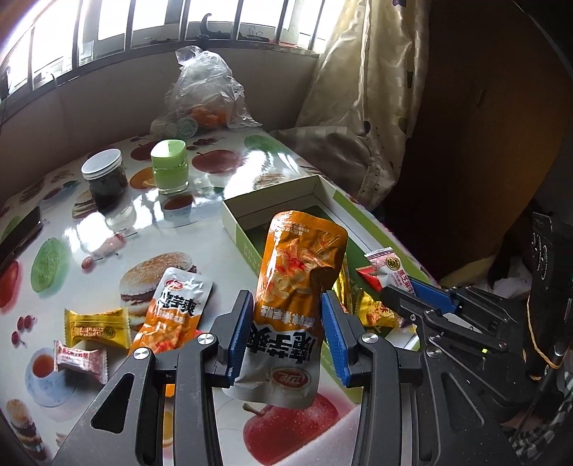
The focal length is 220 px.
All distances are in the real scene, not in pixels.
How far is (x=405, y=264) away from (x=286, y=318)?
0.603ft

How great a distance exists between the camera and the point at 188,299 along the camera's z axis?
18.5 cm

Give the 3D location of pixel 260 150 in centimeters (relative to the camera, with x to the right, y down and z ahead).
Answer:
(-4.6, -17.1, 39.1)

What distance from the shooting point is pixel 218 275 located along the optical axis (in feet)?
0.705

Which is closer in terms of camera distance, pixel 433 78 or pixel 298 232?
pixel 298 232

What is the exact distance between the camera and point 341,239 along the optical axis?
14.1 centimetres

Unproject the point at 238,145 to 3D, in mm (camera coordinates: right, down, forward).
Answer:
(-90, -185, 395)

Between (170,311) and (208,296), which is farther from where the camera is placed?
(208,296)

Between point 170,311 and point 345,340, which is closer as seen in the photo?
point 345,340

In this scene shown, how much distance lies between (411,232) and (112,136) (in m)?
1.136

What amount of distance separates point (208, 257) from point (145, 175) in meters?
0.208

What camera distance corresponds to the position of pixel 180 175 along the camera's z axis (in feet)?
0.880

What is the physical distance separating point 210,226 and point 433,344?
0.249 metres

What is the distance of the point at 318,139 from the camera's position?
0.586m

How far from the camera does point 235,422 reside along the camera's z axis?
0.421 feet

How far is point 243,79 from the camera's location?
49.0cm

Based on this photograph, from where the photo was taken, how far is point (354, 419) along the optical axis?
0.444 feet

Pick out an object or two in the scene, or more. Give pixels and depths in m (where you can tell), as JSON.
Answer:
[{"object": "clear plastic bag", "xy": [204, 93]}, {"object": "white-lidded dark jar", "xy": [104, 176], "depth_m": 0.221}, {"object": "orange snack pouch", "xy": [299, 272], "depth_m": 0.122}, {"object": "pink-white candy", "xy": [81, 360]}, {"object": "dark phone", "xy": [20, 235]}, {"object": "open white-and-green box", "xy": [236, 215]}]
